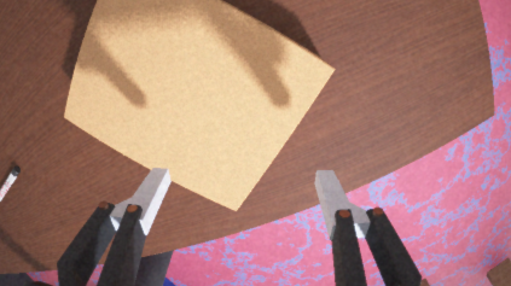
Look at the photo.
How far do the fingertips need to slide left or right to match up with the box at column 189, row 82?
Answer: left: 33 mm
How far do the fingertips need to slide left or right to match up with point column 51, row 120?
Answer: left: 195 mm
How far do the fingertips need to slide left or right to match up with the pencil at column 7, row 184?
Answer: left: 318 mm
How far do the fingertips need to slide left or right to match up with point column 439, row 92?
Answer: right: 164 mm
